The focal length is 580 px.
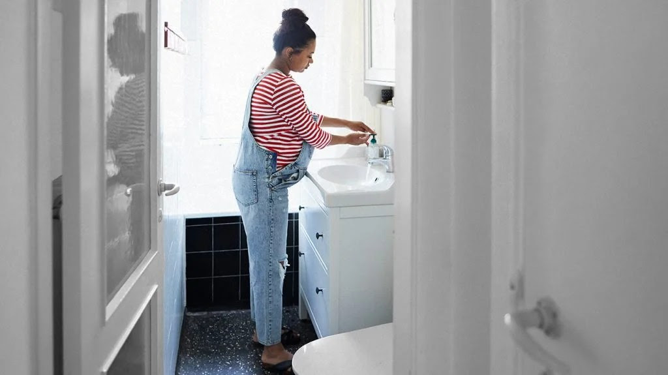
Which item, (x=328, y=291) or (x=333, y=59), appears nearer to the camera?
(x=328, y=291)

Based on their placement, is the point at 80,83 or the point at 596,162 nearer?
the point at 596,162

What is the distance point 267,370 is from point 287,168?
907 mm

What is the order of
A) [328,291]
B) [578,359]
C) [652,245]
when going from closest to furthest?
[652,245] → [578,359] → [328,291]

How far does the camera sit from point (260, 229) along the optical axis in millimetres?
2492

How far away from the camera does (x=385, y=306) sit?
7.82 ft

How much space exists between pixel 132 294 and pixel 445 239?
2.30ft

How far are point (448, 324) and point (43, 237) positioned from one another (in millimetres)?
691

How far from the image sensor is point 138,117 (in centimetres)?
141

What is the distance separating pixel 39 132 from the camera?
0.77m

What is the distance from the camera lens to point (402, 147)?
110cm

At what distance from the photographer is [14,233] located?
2.39 ft

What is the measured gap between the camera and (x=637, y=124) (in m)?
0.51

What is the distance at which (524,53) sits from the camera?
0.70m

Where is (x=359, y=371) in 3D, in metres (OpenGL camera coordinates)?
(0.08, -0.55, -1.74)

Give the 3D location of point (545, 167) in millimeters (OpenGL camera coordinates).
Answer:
(248, 23, -676)

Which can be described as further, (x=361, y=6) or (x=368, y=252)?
(x=361, y=6)

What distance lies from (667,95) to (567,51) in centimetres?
16

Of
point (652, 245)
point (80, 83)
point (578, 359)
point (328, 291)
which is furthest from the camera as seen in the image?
point (328, 291)

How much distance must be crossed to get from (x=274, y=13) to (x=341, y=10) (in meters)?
0.41

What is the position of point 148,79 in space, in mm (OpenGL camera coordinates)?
(-474, 277, -1477)

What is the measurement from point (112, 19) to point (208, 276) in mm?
2361

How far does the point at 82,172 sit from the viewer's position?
908 mm
